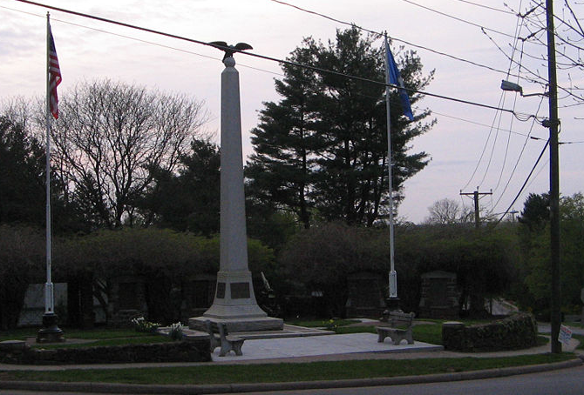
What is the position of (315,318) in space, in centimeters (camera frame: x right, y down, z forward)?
(115, 601, 3697)

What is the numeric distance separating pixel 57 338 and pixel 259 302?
13.1 meters

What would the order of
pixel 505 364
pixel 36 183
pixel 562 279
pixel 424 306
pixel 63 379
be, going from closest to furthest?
1. pixel 63 379
2. pixel 505 364
3. pixel 424 306
4. pixel 36 183
5. pixel 562 279

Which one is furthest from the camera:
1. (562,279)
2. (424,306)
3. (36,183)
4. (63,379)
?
(562,279)

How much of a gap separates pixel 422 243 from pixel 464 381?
21.5 meters

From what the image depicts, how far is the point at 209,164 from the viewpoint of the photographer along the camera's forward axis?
51156 mm

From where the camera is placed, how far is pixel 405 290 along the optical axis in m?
36.3

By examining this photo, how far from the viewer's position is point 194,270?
33.1 meters

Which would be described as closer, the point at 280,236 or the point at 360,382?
the point at 360,382

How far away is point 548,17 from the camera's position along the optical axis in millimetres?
17578

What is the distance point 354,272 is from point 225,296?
13.7 m

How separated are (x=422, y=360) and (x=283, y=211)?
43.4m

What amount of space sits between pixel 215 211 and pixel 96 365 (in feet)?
112

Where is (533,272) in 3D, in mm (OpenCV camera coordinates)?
(18154, 5683, 56351)

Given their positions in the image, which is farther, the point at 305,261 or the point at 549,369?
the point at 305,261

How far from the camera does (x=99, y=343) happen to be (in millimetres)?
20329

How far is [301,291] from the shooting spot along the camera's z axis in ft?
132

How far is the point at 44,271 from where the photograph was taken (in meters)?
29.2

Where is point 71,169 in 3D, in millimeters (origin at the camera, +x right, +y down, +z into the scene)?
(-14219, -1831, 47558)

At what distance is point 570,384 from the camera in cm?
1331

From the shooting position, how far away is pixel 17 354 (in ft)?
53.4

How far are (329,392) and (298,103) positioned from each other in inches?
1485

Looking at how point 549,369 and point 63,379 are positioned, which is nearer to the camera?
point 63,379
